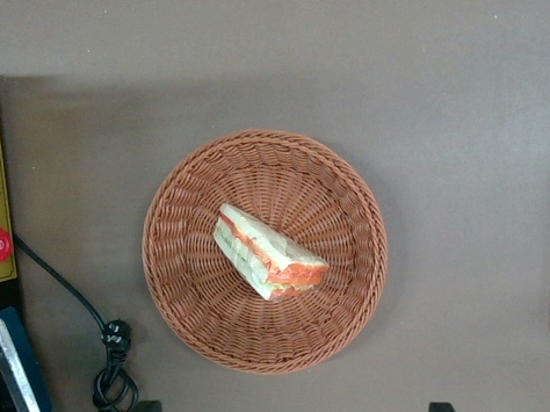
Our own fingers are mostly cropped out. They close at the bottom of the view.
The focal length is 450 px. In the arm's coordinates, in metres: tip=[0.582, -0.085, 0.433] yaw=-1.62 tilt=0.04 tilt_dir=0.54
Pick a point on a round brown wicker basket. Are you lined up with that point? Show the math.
Round brown wicker basket: at (284, 178)
Spot straight below the gripper: (329, 265)
Gap right in the image ~ -0.054 m
Gap up in the image ~ 0.108 m
Image right, in the arm's axes = (cos(yaw), sin(yaw)) = (cos(-1.62), sin(-1.62)) = (-0.049, -0.999)
Image up, in the arm's axes = (-sin(yaw), cos(yaw)) = (0.999, -0.049)
Move = gap right * image right + gap up * image up = -0.054 * (-0.049, -0.999) + 0.108 * (0.999, -0.049) = (0.111, 0.049) m
New position = tip + move = (0.582, -0.085) + (0.111, 0.049) = (0.693, -0.036) m
Length of the move = sqrt(0.111**2 + 0.049**2) = 0.121 m
Lined up (within 0.02 m)? 0.121 >= 0.02, so no
